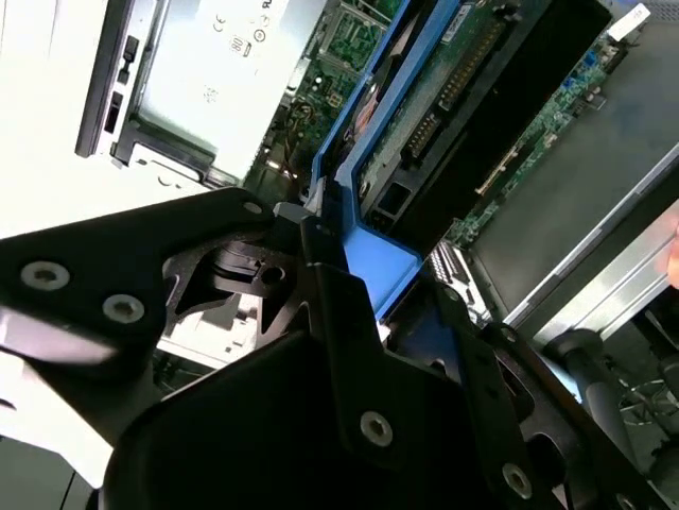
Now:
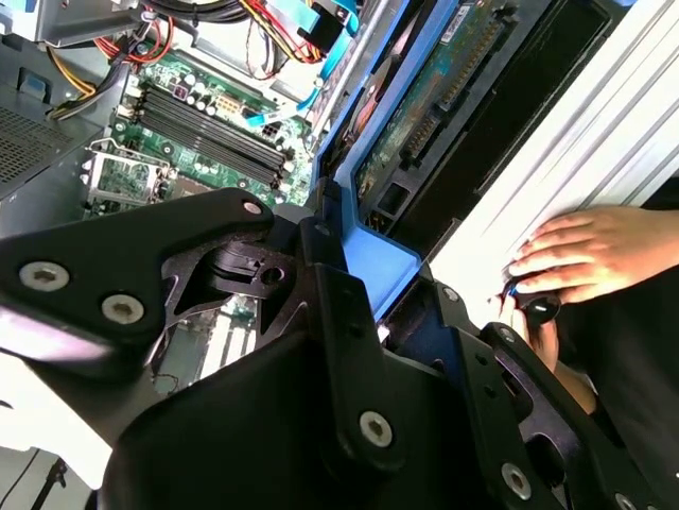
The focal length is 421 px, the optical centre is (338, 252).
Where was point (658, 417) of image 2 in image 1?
out of view
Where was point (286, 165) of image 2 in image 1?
hidden
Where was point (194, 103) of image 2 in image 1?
out of view
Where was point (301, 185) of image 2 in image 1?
hidden
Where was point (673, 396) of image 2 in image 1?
out of view
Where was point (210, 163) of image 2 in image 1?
hidden
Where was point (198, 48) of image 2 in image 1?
out of view
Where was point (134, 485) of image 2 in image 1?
on the gripper
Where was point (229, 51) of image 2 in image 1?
out of view
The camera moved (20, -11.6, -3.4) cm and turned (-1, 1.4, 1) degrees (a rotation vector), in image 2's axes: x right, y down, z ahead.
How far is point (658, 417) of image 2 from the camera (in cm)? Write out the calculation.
Match in image 1: out of view, so can't triangulate
Depth by eye ≈ 54.6 cm
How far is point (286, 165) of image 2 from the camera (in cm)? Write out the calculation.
Match in image 1: hidden, so can't triangulate
Depth by eye ≈ 37.8 cm
